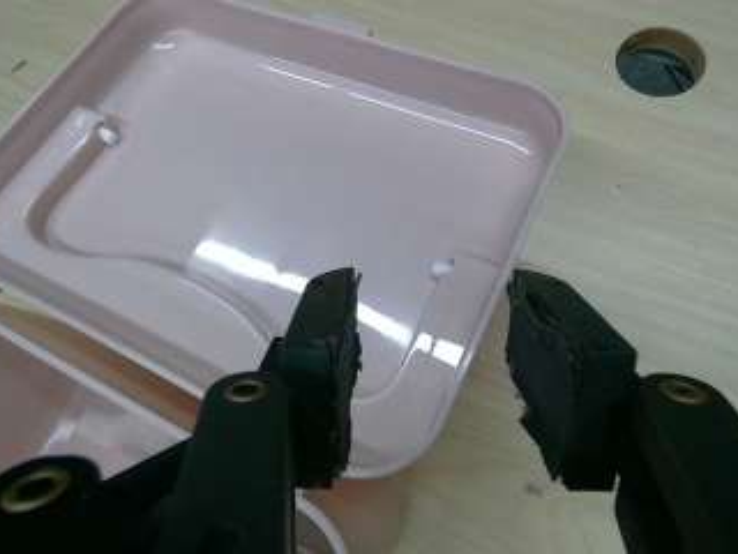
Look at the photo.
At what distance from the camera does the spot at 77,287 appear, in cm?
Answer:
About 19.9 cm
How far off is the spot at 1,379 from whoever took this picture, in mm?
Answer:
About 255 mm
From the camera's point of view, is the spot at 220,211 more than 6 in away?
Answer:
Yes
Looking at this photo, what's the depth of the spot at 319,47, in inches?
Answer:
About 8.9 in
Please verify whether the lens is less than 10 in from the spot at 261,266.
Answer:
Yes
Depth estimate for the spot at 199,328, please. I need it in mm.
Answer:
About 189 mm
